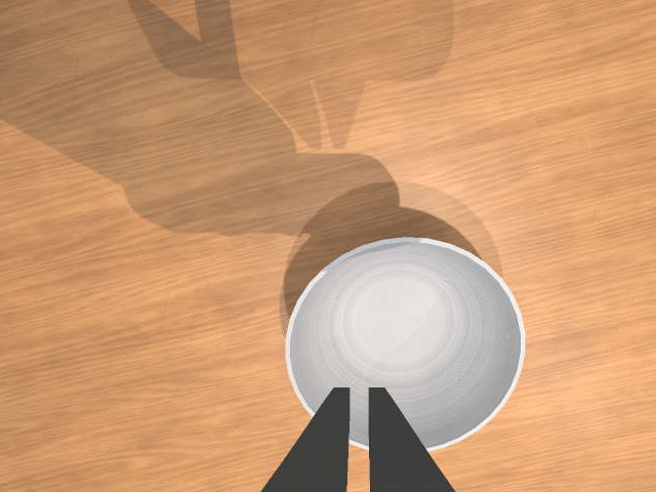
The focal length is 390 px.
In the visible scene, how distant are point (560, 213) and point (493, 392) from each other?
0.138m

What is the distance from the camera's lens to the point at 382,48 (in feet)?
0.849

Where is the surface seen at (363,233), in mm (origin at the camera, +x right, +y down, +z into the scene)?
(27, -9, 290)

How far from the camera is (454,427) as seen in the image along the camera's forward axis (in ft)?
0.895

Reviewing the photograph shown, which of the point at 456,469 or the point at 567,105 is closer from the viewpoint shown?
the point at 567,105

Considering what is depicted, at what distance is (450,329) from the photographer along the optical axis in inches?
11.72

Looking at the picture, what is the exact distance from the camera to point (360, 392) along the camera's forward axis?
0.300 meters

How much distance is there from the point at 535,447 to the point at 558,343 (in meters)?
0.099

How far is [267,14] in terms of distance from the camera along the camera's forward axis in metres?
0.260

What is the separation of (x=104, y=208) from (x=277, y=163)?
5.16 inches

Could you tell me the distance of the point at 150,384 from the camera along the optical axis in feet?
1.103

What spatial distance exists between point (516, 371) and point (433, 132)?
0.171 metres

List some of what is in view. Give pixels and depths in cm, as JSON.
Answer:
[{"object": "bowl", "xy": [408, 337], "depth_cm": 30.4}]

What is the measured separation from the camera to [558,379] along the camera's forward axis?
0.307m

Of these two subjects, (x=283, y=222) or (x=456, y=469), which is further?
(x=456, y=469)

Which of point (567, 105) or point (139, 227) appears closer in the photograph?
point (567, 105)

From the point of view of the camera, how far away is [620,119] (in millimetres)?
255

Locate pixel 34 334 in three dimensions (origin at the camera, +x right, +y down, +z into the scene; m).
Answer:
(-0.229, 0.070, 0.332)
